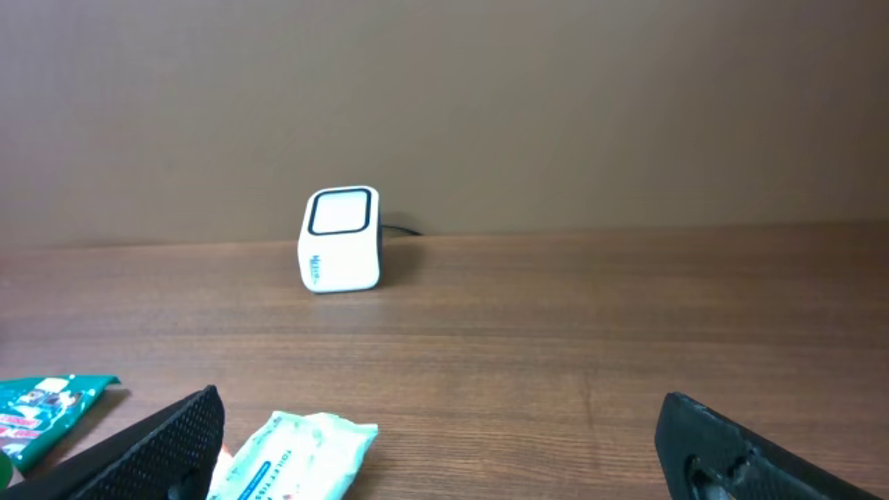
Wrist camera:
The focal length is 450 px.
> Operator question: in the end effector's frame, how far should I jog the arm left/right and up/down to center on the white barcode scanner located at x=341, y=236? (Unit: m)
left: 0.115 meters, down: 0.128 meters
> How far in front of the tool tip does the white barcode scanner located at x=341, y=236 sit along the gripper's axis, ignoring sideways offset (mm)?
395 millimeters
